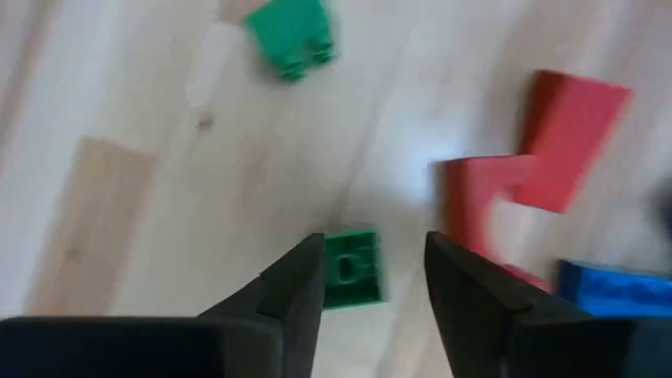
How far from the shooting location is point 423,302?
16.8cm

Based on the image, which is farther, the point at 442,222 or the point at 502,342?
the point at 442,222

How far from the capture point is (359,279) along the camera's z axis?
142mm

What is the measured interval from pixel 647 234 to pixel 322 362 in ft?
0.563

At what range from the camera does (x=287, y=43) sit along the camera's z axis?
0.133 metres

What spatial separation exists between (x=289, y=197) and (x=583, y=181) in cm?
14.4

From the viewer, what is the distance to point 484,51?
6.43 inches

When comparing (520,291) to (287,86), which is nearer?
(520,291)

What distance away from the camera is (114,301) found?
16.9 cm

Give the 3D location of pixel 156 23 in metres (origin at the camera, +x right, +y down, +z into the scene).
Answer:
(-0.088, -0.081, 0.164)

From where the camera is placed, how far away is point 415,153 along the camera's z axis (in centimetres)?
16.5

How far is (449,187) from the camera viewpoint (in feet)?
0.513

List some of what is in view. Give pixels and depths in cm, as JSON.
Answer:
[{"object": "small green block", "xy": [352, 268], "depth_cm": 14.2}]

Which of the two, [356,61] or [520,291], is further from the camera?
[356,61]

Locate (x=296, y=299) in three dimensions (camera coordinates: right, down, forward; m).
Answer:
(-0.009, 0.024, 0.073)

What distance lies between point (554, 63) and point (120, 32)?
211 mm

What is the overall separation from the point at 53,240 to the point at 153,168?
2.48 inches

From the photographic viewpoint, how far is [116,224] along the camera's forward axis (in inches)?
6.59
